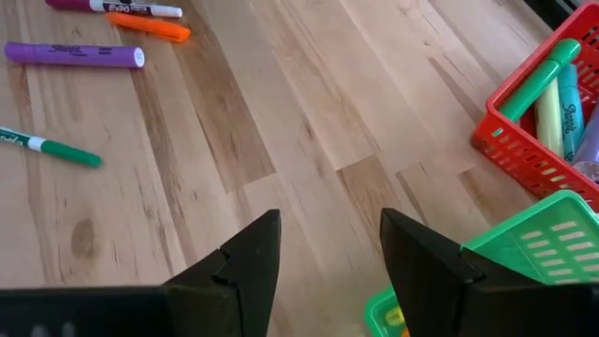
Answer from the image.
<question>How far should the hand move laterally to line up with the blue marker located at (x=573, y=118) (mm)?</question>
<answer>208 mm to the right.</answer>
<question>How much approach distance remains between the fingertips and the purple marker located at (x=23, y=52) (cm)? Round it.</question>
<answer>20 cm.</answer>
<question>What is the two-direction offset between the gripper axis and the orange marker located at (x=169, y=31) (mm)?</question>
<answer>143 mm to the left; 77 mm up.</answer>
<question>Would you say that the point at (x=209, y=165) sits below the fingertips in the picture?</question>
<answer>Nope.</answer>
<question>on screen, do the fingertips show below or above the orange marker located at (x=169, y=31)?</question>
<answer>Below.</answer>
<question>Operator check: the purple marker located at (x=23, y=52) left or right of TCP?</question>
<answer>Left.</answer>
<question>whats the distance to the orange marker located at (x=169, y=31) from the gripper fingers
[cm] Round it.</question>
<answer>28 cm.</answer>
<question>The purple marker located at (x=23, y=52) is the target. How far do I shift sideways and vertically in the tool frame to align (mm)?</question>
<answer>268 mm to the left; 57 mm up.</answer>
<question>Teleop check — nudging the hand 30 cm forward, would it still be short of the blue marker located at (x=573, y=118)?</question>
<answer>Nope.</answer>
